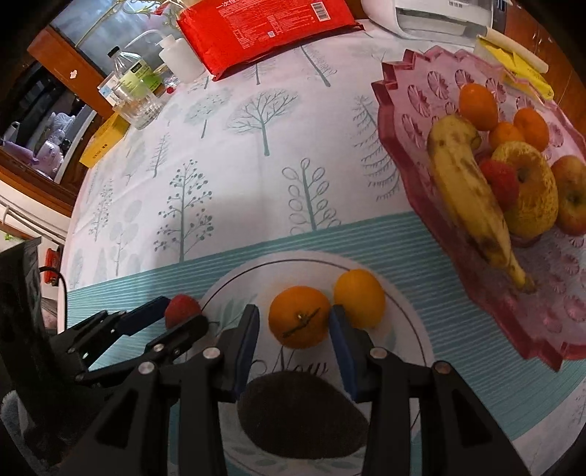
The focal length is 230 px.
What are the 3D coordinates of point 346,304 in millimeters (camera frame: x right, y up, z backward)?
(30, -30, -123)

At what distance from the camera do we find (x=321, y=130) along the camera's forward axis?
0.634ft

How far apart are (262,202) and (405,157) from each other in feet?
0.409

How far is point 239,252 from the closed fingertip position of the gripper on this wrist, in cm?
7.6

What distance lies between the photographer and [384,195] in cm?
16.0

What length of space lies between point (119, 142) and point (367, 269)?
0.572 m

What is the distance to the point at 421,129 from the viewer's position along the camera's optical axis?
0.125m

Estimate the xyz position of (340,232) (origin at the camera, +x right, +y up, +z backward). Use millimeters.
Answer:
(34, 14, -161)

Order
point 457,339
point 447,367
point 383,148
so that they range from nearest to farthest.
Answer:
point 447,367 → point 457,339 → point 383,148

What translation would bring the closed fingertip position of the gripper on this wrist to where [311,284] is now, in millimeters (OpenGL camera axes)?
(12, 14, -27)

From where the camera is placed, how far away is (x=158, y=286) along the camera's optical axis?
0.196 metres

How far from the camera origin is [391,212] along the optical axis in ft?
0.507

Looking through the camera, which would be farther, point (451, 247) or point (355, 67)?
point (355, 67)

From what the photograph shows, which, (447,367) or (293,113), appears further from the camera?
(293,113)

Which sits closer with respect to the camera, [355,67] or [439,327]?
[439,327]

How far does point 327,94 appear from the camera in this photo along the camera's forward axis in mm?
208

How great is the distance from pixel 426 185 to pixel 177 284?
20.9cm

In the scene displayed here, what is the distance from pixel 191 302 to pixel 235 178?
12.1cm

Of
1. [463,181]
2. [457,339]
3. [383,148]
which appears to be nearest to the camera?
[463,181]

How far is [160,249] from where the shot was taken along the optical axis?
0.207m

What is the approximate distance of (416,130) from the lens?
12.1 centimetres

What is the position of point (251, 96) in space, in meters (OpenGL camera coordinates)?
(-0.057, 0.208, -0.244)

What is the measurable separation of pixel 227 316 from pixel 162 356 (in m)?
0.069

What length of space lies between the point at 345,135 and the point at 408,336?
177mm

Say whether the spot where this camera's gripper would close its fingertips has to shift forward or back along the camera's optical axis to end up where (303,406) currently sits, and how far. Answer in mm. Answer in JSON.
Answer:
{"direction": "back", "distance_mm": 37}

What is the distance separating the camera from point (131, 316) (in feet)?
0.467

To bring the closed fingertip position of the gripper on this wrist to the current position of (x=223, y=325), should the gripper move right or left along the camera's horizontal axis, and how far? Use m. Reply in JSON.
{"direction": "left", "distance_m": 0.057}
